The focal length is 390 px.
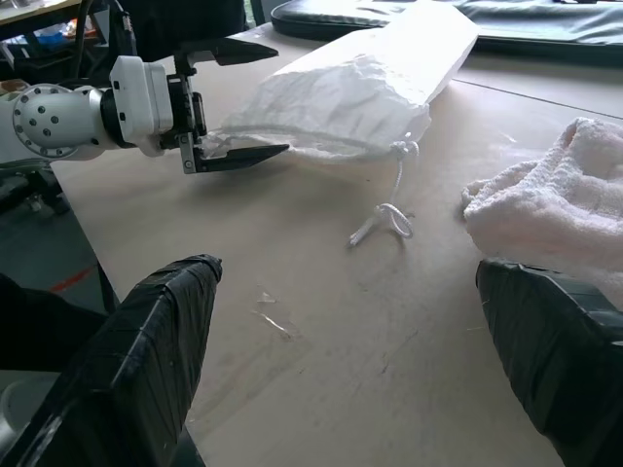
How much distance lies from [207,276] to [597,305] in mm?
80

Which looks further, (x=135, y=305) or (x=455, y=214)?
(x=455, y=214)

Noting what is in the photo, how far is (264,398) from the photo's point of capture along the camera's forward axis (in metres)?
0.177

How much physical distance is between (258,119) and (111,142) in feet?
0.386

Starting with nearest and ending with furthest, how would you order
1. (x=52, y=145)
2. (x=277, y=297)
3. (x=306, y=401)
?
1. (x=306, y=401)
2. (x=277, y=297)
3. (x=52, y=145)

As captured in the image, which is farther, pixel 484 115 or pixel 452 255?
pixel 484 115

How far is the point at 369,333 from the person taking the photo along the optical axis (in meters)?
0.193

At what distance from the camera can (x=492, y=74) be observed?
0.407 meters

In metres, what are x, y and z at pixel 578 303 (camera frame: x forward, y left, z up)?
(0.067, -0.047, -0.012)

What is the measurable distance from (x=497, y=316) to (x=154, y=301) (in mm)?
75

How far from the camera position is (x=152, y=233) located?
0.286 meters

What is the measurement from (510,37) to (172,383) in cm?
50.1

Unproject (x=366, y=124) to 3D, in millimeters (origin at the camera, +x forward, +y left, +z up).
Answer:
(272, -40, 80)

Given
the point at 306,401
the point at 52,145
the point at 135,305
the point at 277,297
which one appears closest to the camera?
the point at 135,305

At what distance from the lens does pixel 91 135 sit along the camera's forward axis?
28.8 cm

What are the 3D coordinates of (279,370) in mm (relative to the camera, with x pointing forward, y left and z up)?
(186, 15, -65)

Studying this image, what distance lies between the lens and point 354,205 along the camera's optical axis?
0.876ft

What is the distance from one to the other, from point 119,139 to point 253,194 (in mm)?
113

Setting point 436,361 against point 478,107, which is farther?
point 478,107

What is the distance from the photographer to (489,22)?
18.11 inches

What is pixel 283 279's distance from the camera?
0.750 feet

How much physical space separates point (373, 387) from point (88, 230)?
0.254 metres

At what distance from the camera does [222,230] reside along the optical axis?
0.274 m
